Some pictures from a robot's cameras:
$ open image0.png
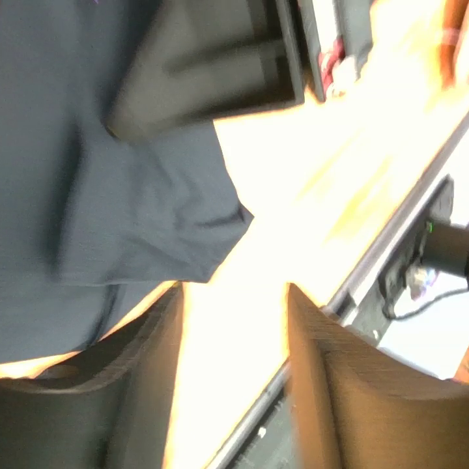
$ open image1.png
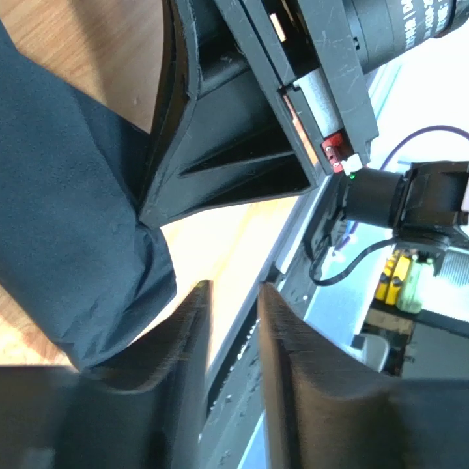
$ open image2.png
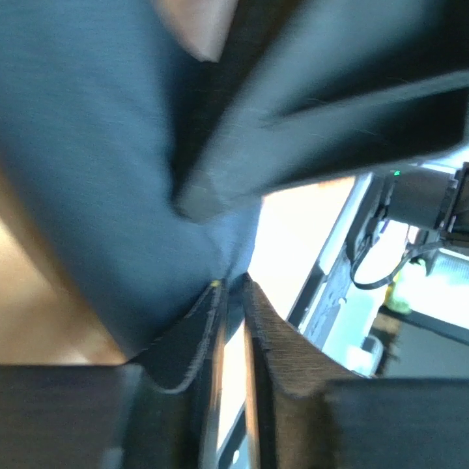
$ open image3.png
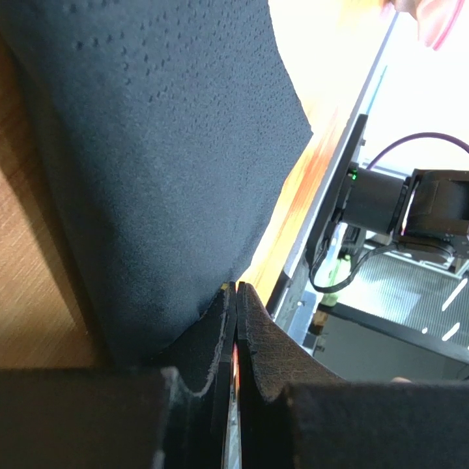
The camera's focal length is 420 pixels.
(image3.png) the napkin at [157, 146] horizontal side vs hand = left
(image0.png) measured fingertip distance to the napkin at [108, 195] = 8 centimeters
